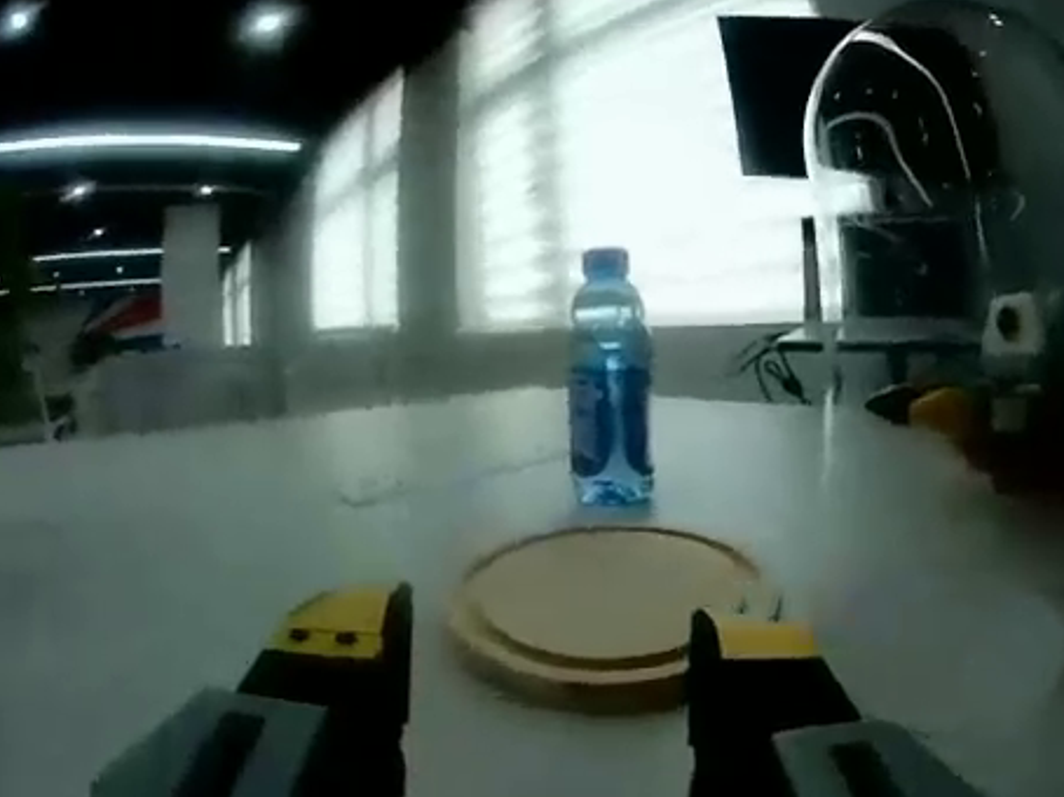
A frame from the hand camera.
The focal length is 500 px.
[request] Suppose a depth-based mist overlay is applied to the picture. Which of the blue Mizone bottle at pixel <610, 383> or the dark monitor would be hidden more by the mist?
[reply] the dark monitor
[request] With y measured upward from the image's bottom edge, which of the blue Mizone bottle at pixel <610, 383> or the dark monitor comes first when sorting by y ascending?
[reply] the blue Mizone bottle
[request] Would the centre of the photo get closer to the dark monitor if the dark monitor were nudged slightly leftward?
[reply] yes
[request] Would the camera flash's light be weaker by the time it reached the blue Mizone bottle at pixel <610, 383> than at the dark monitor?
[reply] no
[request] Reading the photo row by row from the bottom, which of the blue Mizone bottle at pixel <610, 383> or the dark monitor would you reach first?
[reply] the blue Mizone bottle
